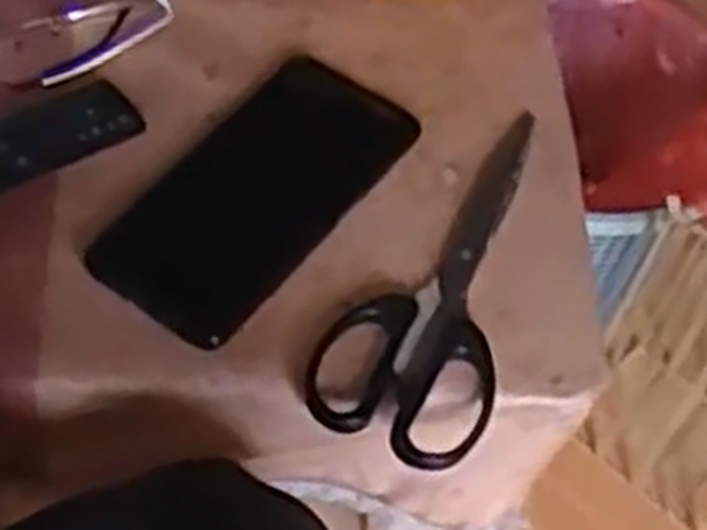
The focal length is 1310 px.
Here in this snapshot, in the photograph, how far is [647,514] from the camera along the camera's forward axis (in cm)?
98.7

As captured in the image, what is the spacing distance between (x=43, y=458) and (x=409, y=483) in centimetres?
16.6

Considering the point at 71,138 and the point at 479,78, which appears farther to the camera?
the point at 479,78

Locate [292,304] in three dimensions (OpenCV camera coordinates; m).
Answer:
(-0.026, 0.017, 0.565)

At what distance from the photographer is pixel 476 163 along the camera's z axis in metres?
0.624

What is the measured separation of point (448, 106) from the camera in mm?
646

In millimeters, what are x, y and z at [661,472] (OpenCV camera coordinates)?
(231, 157, 1009)

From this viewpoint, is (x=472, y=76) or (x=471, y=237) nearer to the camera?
(x=471, y=237)

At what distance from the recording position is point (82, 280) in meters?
0.560

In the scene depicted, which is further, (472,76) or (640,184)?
(640,184)

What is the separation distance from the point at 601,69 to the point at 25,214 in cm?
59.0

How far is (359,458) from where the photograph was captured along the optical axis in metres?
0.603

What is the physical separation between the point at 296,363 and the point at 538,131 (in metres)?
0.173

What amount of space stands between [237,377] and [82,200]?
11.3 cm

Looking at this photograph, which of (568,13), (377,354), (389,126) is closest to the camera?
(377,354)

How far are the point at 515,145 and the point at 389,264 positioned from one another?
9.3 cm

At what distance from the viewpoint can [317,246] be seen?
0.585 metres

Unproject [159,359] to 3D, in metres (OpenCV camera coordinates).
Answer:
(-0.081, 0.040, 0.543)

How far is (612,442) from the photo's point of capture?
3.251 feet

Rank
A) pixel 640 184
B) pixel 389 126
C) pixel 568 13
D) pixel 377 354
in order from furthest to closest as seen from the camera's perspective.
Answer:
pixel 568 13, pixel 640 184, pixel 389 126, pixel 377 354

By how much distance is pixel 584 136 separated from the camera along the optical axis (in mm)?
1066

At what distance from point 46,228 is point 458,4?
24.1 cm

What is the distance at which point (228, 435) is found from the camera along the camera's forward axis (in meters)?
0.557
